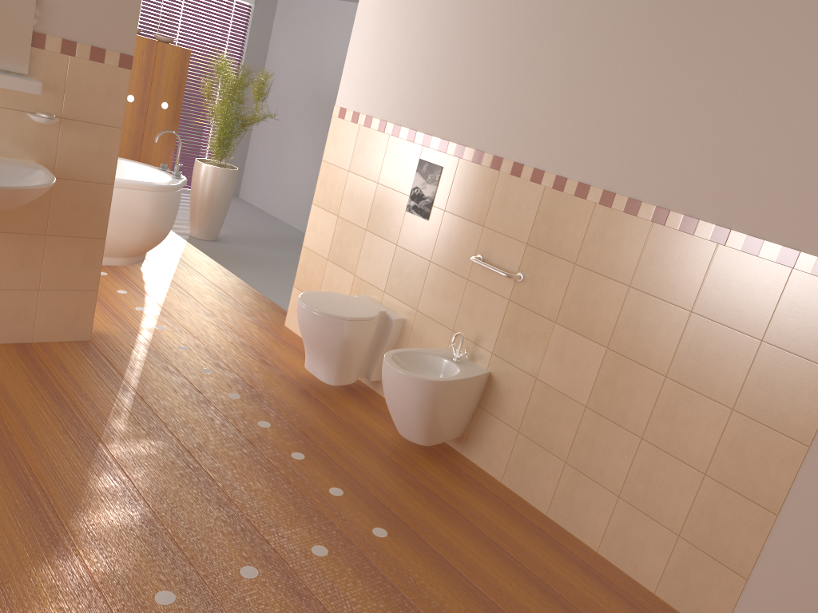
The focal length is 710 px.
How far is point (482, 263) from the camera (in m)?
3.22
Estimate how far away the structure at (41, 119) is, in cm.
299.8
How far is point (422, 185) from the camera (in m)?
3.60
